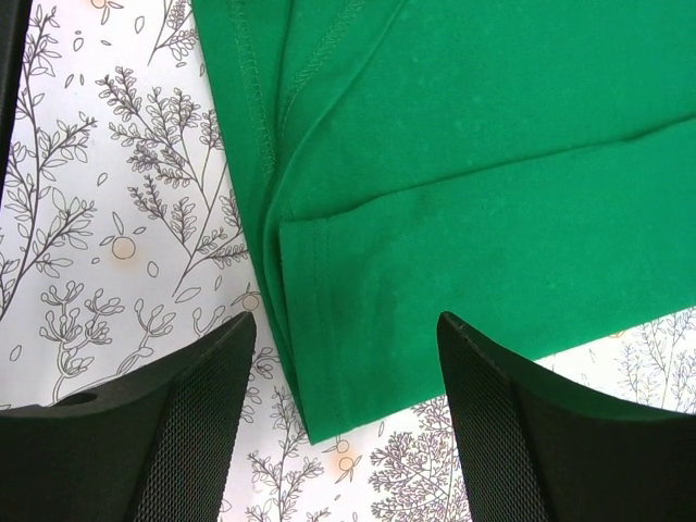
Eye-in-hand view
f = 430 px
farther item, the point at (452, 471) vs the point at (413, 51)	point at (452, 471)
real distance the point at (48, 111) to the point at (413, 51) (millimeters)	147
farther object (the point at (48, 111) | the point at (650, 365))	point at (650, 365)
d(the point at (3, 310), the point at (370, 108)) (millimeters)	167
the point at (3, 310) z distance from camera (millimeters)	164
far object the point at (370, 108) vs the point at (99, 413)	point at (370, 108)
